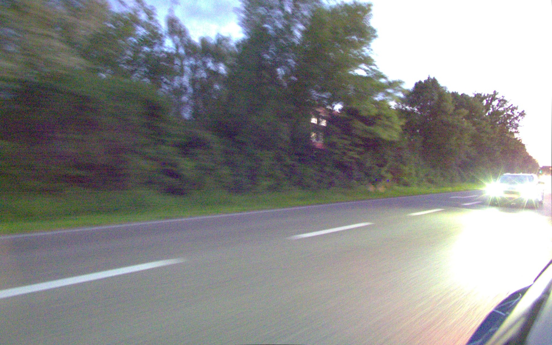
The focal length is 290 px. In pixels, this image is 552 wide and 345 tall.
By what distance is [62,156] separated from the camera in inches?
383

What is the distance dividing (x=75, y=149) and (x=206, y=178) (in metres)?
5.50

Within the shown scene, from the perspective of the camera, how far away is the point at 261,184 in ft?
49.9

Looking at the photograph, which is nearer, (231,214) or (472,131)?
(231,214)

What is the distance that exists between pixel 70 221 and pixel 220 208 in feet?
15.4

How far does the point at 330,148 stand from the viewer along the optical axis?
67.4ft

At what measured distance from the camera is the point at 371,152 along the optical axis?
25.1 m

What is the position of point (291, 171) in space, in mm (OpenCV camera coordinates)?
(1278, 127, 18730)

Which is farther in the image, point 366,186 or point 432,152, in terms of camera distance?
point 432,152

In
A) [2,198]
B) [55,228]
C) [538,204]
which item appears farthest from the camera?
[538,204]

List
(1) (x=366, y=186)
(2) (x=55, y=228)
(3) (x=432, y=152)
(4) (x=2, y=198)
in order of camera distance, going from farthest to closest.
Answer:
(3) (x=432, y=152) → (1) (x=366, y=186) → (4) (x=2, y=198) → (2) (x=55, y=228)

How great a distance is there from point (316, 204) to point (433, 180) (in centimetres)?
2635

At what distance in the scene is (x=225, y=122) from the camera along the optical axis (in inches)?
622

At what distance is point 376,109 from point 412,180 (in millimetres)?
13820

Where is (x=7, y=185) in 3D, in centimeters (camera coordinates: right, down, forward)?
(-846, 50, 911)

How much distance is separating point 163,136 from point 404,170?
73.0ft

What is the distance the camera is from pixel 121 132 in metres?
11.2

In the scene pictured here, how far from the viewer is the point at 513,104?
51676 mm

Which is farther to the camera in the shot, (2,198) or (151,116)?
(151,116)

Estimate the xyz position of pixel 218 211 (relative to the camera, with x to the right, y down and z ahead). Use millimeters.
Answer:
(-1867, 1419, 9916)

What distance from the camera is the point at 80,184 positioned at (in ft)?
35.1

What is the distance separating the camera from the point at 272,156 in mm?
18221

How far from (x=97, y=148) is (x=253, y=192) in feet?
26.0
